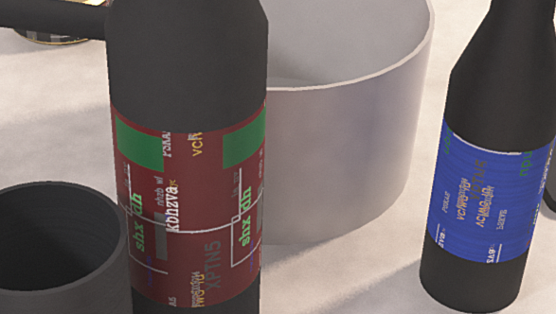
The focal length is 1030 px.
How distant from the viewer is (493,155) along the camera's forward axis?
52.6cm

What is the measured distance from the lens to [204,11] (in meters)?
0.442

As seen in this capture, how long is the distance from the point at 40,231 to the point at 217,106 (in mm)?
120

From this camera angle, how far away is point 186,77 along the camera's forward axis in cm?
44.9

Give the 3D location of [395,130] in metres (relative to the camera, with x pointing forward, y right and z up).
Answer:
(0.623, 0.071, 0.016)

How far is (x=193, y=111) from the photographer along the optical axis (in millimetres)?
460

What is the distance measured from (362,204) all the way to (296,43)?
0.579 feet

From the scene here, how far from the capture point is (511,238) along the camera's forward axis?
560 millimetres

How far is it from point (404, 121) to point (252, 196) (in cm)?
15.4

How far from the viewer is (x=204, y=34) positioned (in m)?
0.444

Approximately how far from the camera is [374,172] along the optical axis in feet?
2.064

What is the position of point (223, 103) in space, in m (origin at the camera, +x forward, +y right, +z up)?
(0.463, -0.025, 0.024)

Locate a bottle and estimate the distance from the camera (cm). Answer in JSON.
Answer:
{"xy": [497, 135], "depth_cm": 51.9}

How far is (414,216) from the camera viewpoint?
2.171ft
